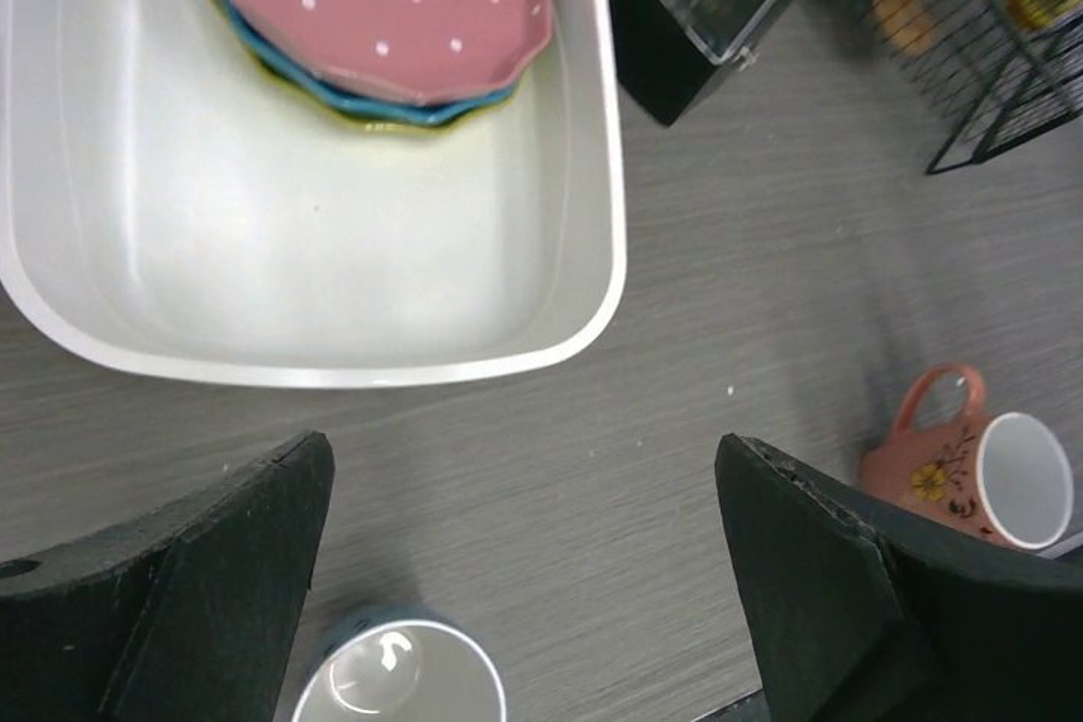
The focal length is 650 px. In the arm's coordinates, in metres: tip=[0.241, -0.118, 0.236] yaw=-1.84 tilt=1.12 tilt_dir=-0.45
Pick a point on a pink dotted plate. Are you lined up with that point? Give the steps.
Pink dotted plate: pixel (406, 51)
Going straight down, the gripper lands at: (394, 477)
Gap right in the picture ≈ -0.011 m
Gap up in the picture ≈ 0.222 m
Picture right, in the arm's axes = (cos(yaw), sin(yaw)) = (cos(-1.84), sin(-1.84)) = (-0.266, -0.964)
Picture up, in the arm's axes = (-sin(yaw), cos(yaw)) = (0.964, -0.266)
Move = gap right * picture right + gap up * picture up = -0.011 * (-0.266, -0.964) + 0.222 * (0.964, -0.266) = (0.217, -0.048) m
New position = tip + move = (0.241, -0.118) + (0.217, -0.048) = (0.458, -0.166) m
Distance to move = sqrt(0.217^2 + (-0.048)^2) = 0.222 m
Lined up (within 0.02 m)? 0.222 >= 0.02, so no
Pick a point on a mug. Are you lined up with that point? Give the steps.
Mug: pixel (978, 473)
Going straight down, the gripper lands at: (394, 477)
Gap right in the picture ≈ 0.317 m
Gap up in the picture ≈ 0.000 m
Picture right, in the arm's axes = (cos(yaw), sin(yaw)) = (cos(-1.84), sin(-1.84)) = (-0.266, -0.964)
Picture up, in the arm's axes = (-sin(yaw), cos(yaw)) = (0.964, -0.266)
Move = gap right * picture right + gap up * picture up = 0.317 * (-0.266, -0.964) + 0.000 * (0.964, -0.266) = (-0.084, -0.306) m
New position = tip + move = (0.241, -0.118) + (-0.084, -0.306) = (0.157, -0.424) m
Distance to move = sqrt((-0.084)^2 + (-0.306)^2) = 0.317 m
Lined up (within 0.02 m)? 0.317 >= 0.02, so no
